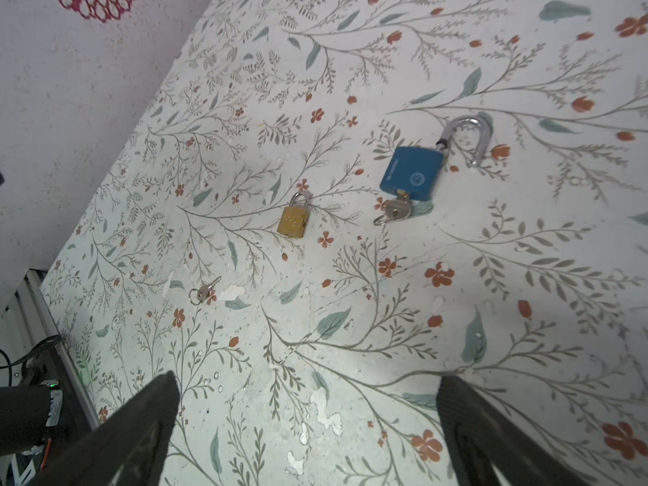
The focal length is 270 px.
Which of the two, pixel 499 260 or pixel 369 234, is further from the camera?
pixel 369 234

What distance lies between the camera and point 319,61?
0.317m

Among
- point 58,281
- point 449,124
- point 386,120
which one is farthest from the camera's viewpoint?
point 58,281

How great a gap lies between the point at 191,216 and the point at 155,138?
0.205 meters

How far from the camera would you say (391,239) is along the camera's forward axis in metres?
0.214

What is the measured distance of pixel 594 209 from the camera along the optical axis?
168 millimetres

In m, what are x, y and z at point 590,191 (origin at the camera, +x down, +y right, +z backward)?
(-0.029, 0.160, -0.172)

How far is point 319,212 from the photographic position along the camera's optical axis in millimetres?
250

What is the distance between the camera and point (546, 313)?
16.2cm

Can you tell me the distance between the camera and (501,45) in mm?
226

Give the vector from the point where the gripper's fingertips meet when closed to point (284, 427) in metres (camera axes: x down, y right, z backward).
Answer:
(0.079, -0.023, -0.107)

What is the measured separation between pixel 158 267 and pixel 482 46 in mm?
394

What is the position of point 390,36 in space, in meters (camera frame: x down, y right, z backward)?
(-0.202, 0.068, -0.282)

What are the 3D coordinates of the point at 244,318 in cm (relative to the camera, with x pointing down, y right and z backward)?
(6.4, -7.3, -24.7)

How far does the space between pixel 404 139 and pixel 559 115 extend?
3.99 inches

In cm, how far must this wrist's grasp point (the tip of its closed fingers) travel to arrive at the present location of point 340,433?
11.7

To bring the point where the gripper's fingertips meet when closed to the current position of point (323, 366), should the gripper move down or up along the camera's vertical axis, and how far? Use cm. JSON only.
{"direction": "down", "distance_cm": 3.7}

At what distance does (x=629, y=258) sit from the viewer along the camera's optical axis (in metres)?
0.156

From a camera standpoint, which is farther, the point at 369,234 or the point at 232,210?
the point at 232,210

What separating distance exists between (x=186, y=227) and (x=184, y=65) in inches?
13.02

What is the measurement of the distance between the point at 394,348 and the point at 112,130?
2.102 feet

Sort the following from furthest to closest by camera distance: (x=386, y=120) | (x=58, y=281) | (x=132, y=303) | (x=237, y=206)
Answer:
(x=58, y=281) → (x=132, y=303) → (x=237, y=206) → (x=386, y=120)

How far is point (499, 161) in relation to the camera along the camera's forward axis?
7.83 inches

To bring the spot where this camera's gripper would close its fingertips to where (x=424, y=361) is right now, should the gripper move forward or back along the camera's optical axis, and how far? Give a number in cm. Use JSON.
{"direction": "forward", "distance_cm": 8.4}

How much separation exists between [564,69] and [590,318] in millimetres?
163

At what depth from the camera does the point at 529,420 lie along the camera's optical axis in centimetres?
15.2

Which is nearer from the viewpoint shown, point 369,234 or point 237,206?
point 369,234
